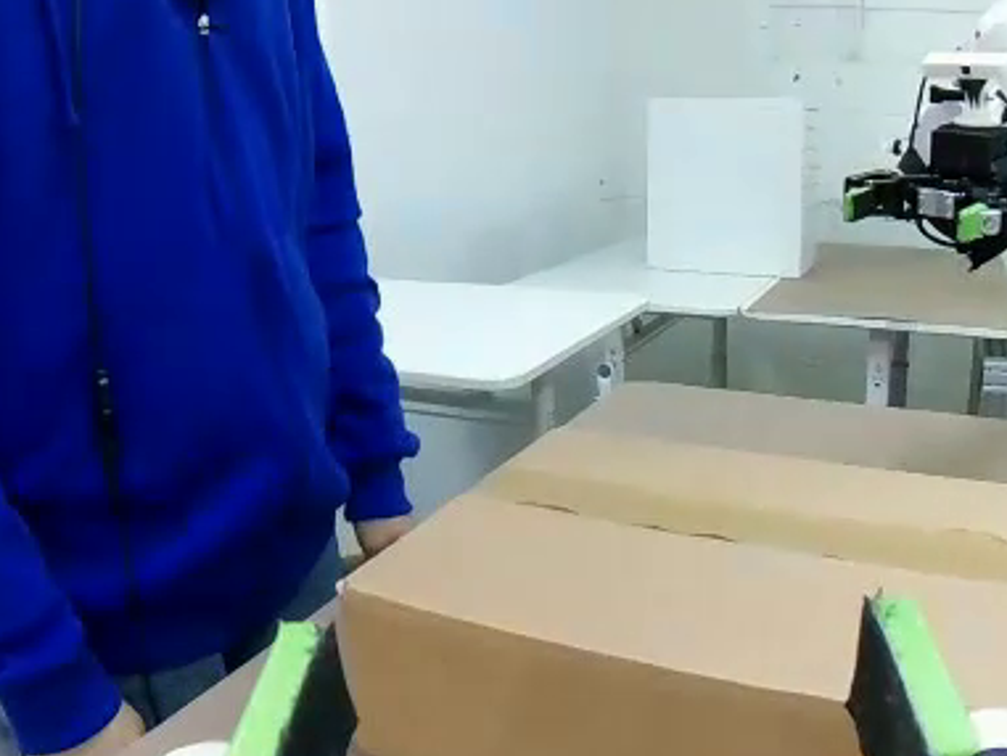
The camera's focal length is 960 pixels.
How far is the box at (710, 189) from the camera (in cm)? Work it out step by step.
Actual span: about 42.4 cm
Endpoints: (648, 189), (818, 189)
Span in pixels = 818 - 648 = 170 px
Distance from the camera = focal length * actual span / span in pixels = 960 * 42.4 / 170 = 239.4 cm
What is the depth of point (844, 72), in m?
3.195
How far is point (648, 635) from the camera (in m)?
0.383
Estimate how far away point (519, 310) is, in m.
1.542
